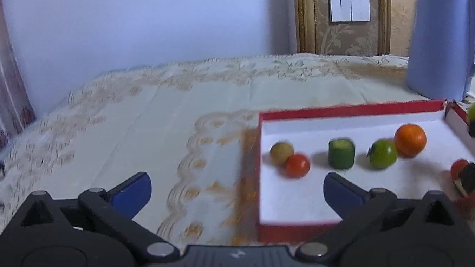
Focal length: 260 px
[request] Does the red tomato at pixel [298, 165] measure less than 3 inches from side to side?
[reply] Yes.
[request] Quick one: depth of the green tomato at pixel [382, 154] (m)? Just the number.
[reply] 0.257
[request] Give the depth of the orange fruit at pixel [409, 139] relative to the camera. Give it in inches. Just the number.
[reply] 10.5
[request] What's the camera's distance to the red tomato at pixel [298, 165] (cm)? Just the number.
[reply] 27.1
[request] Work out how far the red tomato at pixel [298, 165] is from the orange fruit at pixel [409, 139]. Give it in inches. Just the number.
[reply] 5.7
